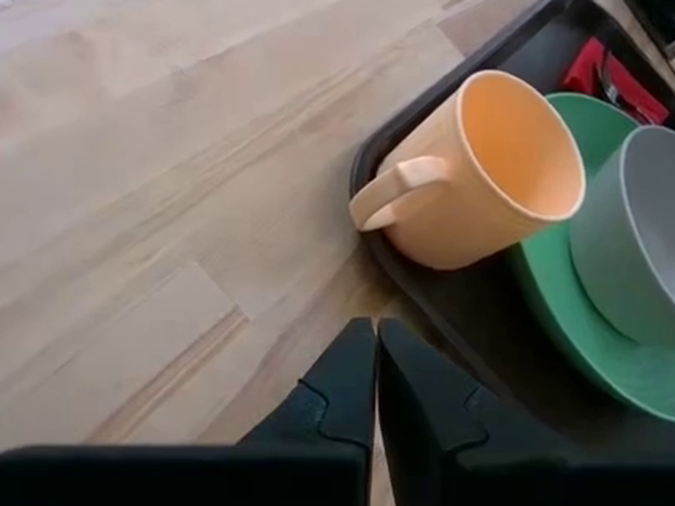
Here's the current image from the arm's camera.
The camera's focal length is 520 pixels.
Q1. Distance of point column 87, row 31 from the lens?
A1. 10.8 in

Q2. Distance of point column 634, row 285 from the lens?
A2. 12.9 in

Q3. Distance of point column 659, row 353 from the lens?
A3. 15.2 in

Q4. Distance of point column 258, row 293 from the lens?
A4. 10.4 in

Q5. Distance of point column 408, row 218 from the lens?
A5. 11.4 in

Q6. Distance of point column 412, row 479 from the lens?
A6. 3.0 in

